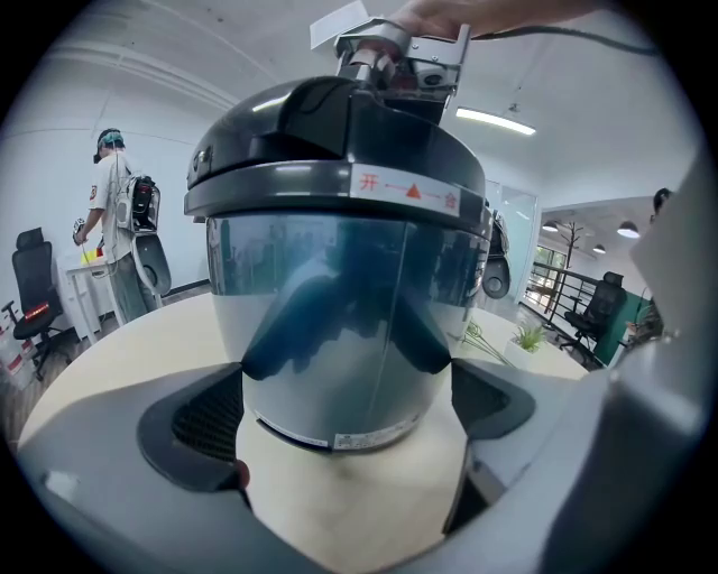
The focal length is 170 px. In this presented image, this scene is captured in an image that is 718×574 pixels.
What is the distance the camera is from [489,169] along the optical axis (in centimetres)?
256.2

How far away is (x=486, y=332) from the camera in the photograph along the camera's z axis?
0.36m

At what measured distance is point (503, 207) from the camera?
269.2 cm

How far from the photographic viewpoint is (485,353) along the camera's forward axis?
0.865 ft

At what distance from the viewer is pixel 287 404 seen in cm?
10.5

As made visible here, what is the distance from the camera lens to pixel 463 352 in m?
0.27

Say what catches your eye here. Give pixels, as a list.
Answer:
- lid [337, 145]
- pressure cooker [337, 324]
